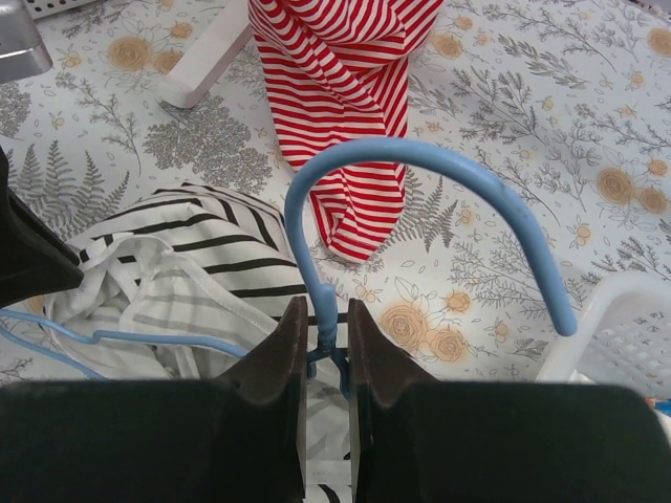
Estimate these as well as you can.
pixel (43,348) distance to camera	317mm.
depth at pixel (618,56)	453mm.
measured depth of pixel (354,233)	343mm.
